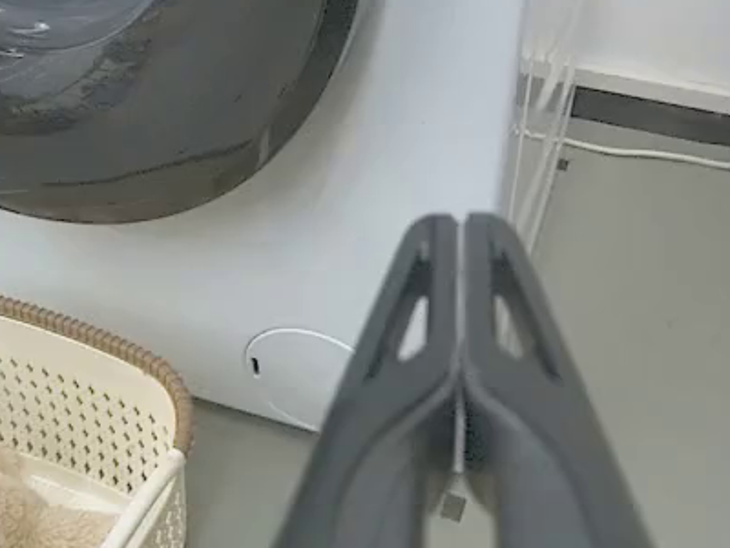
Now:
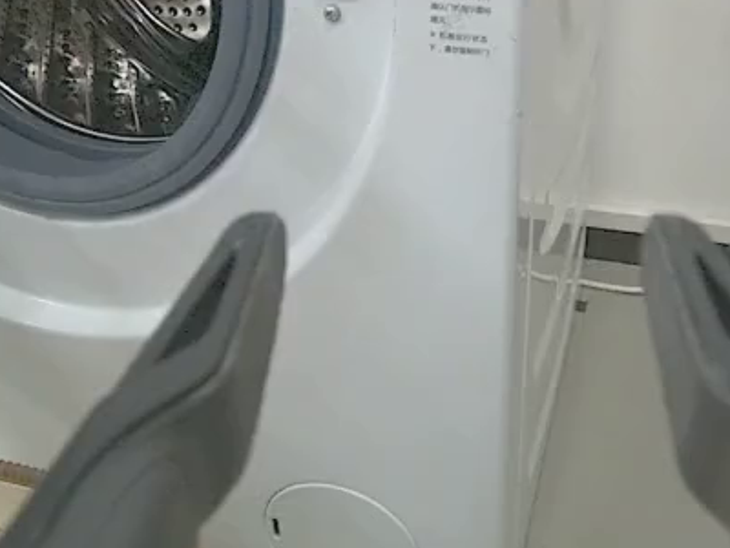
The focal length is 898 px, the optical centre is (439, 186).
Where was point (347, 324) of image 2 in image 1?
[335, 180]
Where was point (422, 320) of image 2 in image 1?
[411, 182]
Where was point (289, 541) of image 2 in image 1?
[268, 380]
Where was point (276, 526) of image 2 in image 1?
[256, 366]
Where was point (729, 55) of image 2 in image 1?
out of view
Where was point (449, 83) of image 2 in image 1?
out of view
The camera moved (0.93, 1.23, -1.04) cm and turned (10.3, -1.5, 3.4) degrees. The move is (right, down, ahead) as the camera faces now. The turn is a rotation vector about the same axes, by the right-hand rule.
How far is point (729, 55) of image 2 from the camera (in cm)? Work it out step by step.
Same point in image 1: out of view, so can't triangulate
Depth ≈ 91.5 cm
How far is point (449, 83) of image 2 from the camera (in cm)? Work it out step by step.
Same point in image 1: out of view, so can't triangulate
Depth ≈ 42.8 cm
